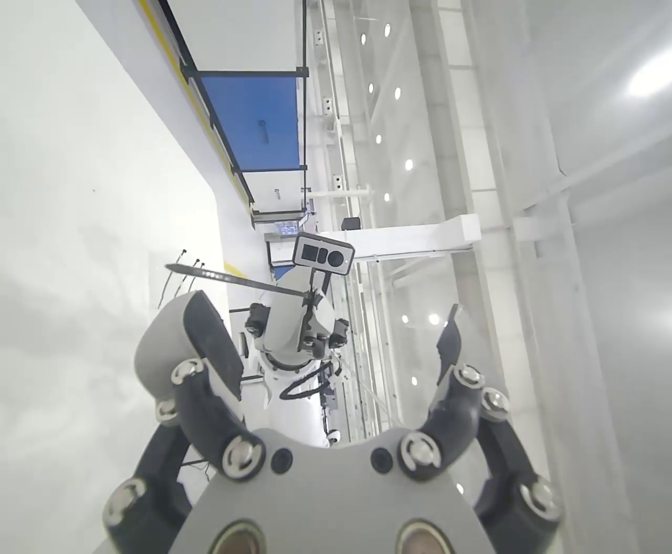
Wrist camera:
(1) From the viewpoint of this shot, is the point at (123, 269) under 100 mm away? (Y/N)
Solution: N
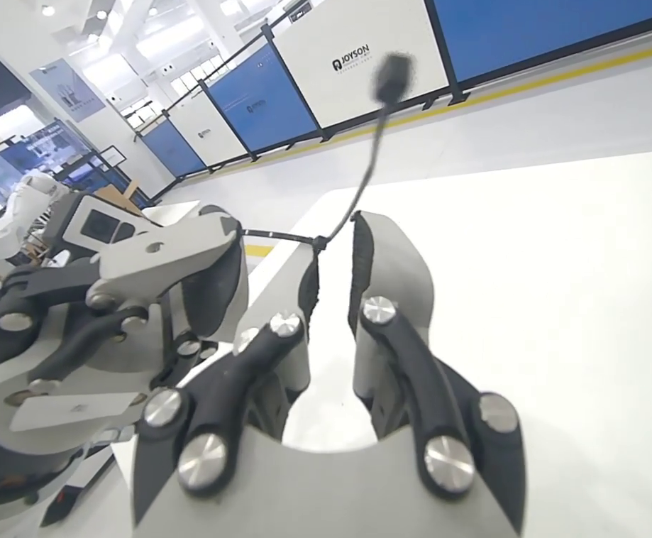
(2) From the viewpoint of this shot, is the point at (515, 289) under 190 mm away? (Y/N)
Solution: N
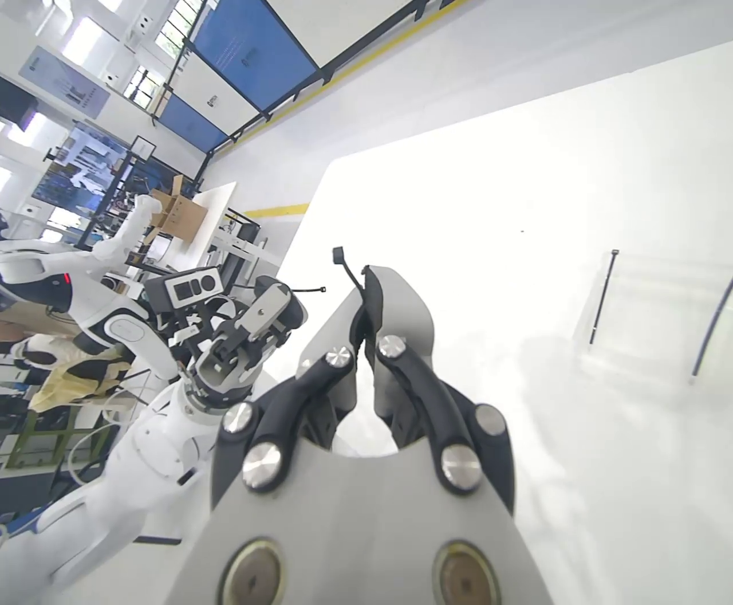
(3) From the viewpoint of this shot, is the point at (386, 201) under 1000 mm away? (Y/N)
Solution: Y
